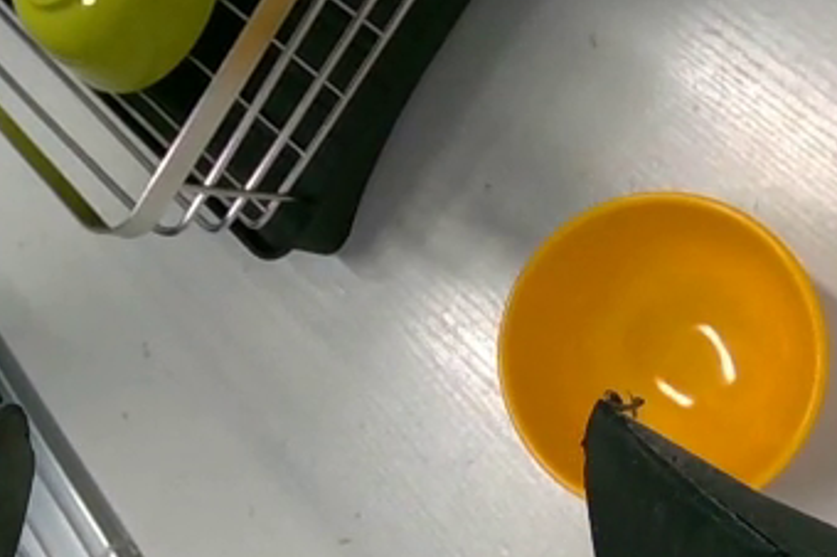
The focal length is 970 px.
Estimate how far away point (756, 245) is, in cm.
31.5
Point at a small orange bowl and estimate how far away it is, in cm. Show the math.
Pixel: (665, 301)
Opposite edges: (501, 348), (826, 335)
Size in the image = sqrt((826 - 501)^2 + (348 - 335)^2) = 325 px
True size: about 11.0 cm
Depth = focal length * true size / size in the image = 970 * 11.0 / 325 = 32.8 cm
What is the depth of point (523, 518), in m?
0.41
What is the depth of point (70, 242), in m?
0.59
